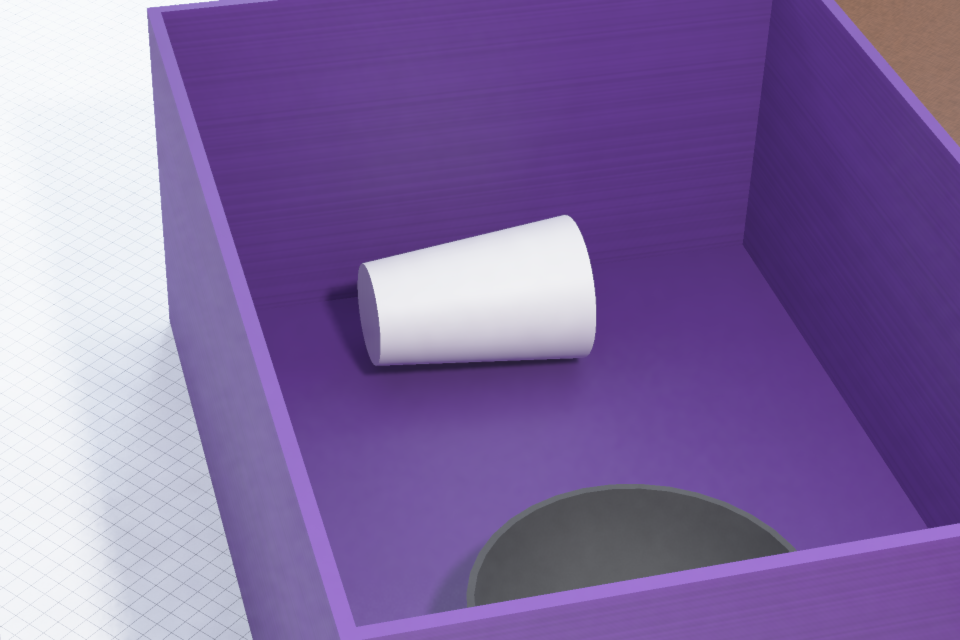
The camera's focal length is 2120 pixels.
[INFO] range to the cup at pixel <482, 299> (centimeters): 95.7
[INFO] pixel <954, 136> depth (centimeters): 236.1
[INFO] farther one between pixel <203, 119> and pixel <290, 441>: pixel <203, 119>
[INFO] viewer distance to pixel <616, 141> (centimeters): 103.0
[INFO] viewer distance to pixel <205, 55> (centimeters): 94.3
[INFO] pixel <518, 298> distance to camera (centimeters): 95.9
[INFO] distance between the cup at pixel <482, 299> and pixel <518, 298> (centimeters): 1.6
